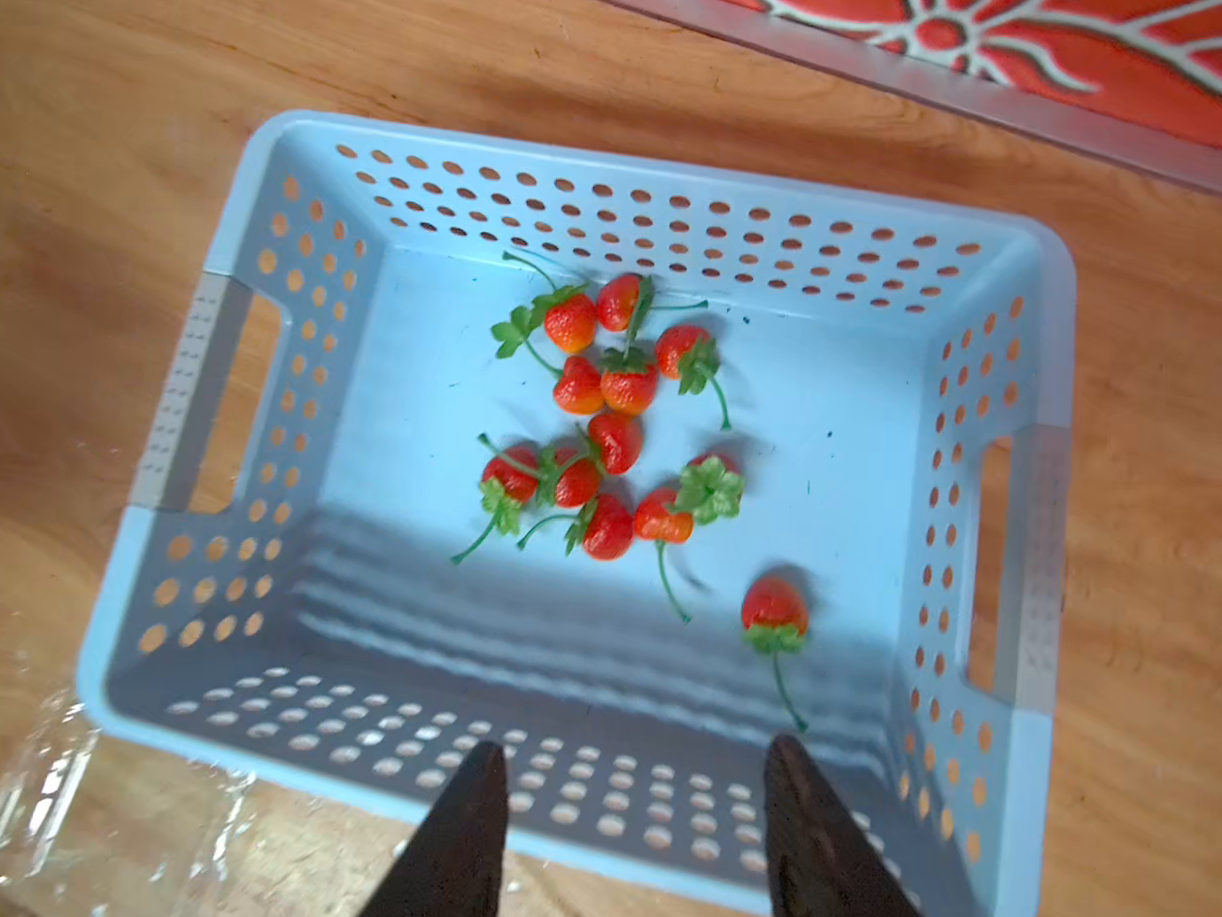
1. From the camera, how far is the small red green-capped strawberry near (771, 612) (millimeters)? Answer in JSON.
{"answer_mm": 246}
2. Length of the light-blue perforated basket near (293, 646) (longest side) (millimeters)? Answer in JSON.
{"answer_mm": 307}
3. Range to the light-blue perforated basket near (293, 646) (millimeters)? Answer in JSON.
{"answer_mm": 269}
